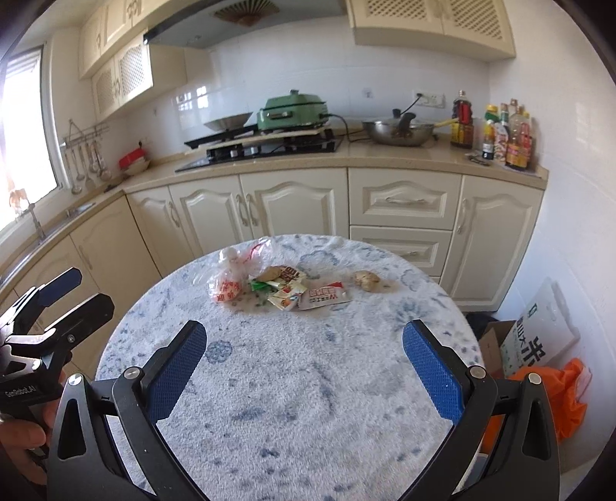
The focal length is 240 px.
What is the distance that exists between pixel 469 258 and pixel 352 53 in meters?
1.123

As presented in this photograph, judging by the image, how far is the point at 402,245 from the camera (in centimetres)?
84.0

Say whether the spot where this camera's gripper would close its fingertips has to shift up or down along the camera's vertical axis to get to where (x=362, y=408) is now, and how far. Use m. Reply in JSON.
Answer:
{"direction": "down", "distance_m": 0.122}

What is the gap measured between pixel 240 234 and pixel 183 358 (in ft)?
3.109

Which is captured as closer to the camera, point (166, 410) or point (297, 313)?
point (166, 410)

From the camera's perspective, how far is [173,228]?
1078 mm

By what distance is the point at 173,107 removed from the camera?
1.226 meters

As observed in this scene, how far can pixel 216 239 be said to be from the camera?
104.8cm

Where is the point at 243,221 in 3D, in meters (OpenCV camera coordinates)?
(-0.240, -0.129, 0.953)

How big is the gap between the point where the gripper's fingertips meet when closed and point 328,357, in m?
0.159

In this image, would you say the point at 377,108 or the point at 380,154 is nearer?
the point at 380,154

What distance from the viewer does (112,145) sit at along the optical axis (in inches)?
47.57

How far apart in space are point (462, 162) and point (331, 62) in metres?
0.842

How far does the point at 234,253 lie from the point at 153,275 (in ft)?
4.186

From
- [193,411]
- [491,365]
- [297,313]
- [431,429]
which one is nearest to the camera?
[431,429]

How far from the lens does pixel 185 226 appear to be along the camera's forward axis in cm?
105.1

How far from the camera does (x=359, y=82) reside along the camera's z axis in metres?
0.968

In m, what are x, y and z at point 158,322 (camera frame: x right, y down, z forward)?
(-0.238, 0.115, 0.330)

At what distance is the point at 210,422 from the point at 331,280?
26.8 centimetres

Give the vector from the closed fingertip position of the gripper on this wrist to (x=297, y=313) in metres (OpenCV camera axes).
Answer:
(-0.008, 0.048, 0.193)

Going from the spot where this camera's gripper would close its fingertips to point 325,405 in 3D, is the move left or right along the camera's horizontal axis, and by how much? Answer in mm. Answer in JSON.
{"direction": "right", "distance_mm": 23}

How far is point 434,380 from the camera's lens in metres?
0.071

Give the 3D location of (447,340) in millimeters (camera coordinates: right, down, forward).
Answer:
(183, 110, 243)

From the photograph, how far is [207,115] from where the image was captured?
4.052 feet

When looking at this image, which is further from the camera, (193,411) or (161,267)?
(161,267)

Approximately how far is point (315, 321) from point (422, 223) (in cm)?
64.8

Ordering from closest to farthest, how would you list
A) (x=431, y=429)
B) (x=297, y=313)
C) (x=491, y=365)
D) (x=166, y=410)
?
(x=166, y=410)
(x=431, y=429)
(x=297, y=313)
(x=491, y=365)
